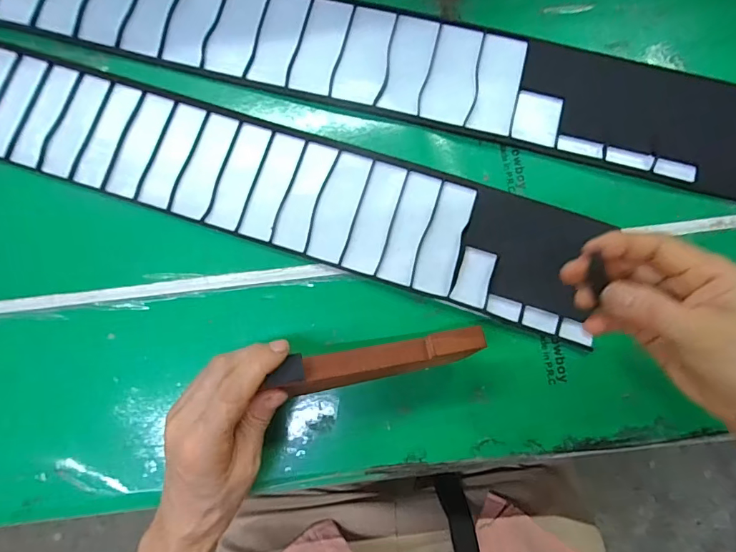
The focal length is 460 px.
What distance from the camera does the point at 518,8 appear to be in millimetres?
396

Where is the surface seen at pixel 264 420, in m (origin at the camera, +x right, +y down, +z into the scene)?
(-0.062, 0.085, 0.270)

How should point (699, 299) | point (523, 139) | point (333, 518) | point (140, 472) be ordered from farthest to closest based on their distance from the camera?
point (333, 518) > point (523, 139) > point (140, 472) > point (699, 299)

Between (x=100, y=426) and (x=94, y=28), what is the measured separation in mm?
325

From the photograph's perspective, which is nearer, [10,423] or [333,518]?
[10,423]

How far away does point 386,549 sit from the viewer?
1.278 feet

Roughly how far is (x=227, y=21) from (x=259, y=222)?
182 mm

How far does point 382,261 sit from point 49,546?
1.07 metres

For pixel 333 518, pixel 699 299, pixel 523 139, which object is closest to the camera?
pixel 699 299

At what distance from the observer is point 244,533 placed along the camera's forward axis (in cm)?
42.9

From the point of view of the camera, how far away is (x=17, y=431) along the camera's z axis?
0.33 meters

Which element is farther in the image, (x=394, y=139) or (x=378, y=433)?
(x=394, y=139)

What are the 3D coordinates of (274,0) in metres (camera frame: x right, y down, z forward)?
(-0.081, -0.237, 0.394)

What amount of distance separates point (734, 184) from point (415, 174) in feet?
0.82

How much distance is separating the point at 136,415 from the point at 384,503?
0.790ft

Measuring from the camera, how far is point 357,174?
1.196 ft

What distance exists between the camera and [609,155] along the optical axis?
37.2 cm

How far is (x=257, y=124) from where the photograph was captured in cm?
37.2

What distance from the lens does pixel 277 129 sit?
0.37 meters

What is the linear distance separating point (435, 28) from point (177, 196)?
0.25m

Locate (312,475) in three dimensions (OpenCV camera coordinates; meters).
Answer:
(-0.040, 0.142, 0.327)

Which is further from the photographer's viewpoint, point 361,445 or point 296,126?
point 296,126

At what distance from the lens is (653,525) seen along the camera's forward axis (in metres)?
0.98
